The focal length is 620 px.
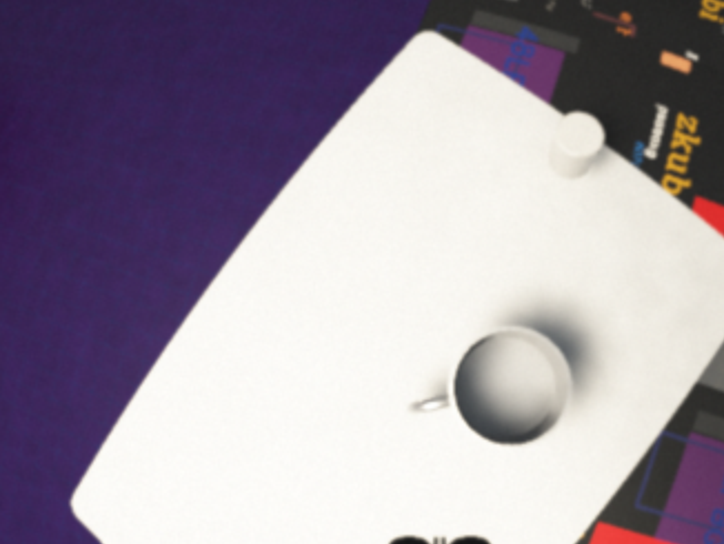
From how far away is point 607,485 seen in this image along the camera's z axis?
0.48 m

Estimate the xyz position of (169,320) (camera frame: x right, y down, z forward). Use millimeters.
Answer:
(-420, 98, 1313)

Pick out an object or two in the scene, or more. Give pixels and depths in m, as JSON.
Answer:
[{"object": "mug", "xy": [507, 389], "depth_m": 0.511}, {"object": "cylinder", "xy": [576, 145], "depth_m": 0.481}]

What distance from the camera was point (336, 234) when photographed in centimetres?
56.7

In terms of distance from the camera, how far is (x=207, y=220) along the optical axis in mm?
1337

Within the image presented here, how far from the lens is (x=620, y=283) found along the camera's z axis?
513 mm

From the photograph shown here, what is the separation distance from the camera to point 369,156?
57.5 centimetres

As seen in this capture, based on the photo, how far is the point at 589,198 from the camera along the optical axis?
53.2cm

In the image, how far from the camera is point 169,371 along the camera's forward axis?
22.62 inches

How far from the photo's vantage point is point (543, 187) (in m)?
0.54
